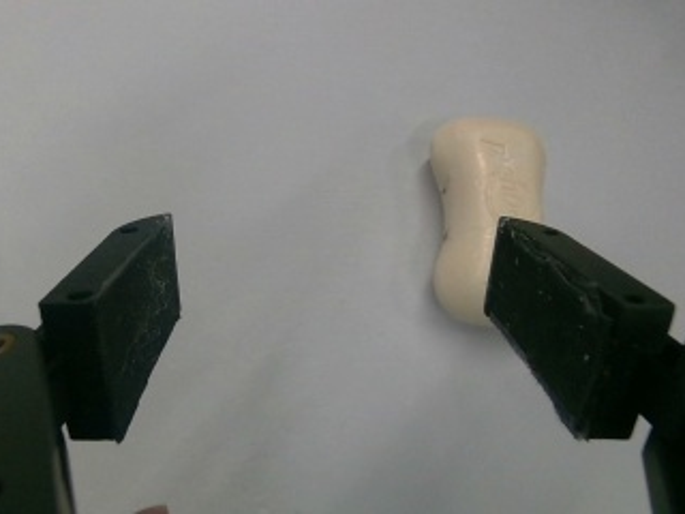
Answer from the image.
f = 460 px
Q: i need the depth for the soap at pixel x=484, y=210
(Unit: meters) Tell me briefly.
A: Somewhere near 0.189m.
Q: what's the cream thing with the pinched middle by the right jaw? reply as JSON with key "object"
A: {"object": "bar of soap"}
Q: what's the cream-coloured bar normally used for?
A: washing hands and body
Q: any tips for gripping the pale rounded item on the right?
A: Close the jaws gently across its narrow waist, since it may be slippery.
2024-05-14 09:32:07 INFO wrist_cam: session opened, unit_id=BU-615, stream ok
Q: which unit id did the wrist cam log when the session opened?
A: The log shows unit id BU-615.
